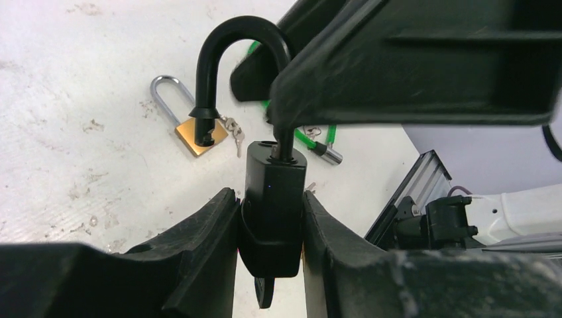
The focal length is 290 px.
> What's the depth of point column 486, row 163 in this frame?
67.8cm
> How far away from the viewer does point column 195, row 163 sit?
37.2cm
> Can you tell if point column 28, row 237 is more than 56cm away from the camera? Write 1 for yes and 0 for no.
0
